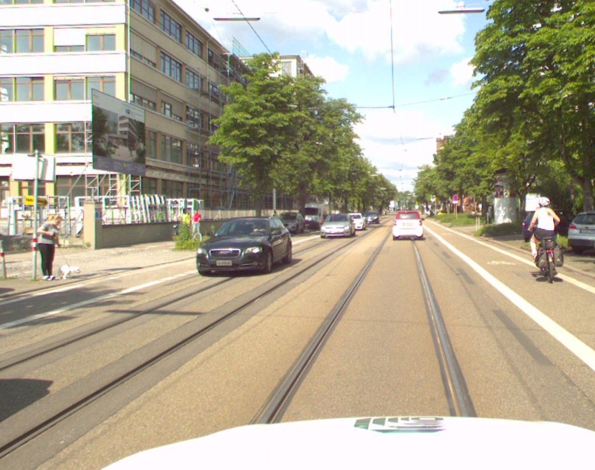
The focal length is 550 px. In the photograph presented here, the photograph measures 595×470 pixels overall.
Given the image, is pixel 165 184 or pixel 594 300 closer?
pixel 594 300

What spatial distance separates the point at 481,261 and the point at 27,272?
41.2 feet

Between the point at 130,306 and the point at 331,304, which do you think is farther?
the point at 130,306

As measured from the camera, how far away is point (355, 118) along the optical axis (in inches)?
1790

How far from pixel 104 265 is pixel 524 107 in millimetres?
18550

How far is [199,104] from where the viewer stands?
61241 mm

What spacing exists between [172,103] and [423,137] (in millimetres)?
24597

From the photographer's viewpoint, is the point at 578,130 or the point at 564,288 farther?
the point at 578,130

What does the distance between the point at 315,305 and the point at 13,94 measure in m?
46.6

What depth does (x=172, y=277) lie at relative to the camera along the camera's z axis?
46.1 ft

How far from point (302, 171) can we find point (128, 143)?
1636 cm

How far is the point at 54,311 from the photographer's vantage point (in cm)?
961

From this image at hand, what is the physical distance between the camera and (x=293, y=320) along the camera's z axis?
7878 millimetres

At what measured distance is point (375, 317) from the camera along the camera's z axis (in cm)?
780

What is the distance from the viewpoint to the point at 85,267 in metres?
18.2

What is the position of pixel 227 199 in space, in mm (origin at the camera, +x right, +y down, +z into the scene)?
(-7401, -4087, 65055)

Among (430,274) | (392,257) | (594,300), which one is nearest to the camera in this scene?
(594,300)

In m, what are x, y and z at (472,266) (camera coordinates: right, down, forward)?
(4.80, 0.85, 14.34)

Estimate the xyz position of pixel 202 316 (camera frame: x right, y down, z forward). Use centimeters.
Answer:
(-132, 117, 850)

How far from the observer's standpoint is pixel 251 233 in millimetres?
16893

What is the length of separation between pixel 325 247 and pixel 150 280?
1148cm

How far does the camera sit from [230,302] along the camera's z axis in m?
9.78

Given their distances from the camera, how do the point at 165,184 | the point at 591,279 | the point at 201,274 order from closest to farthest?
1. the point at 591,279
2. the point at 201,274
3. the point at 165,184
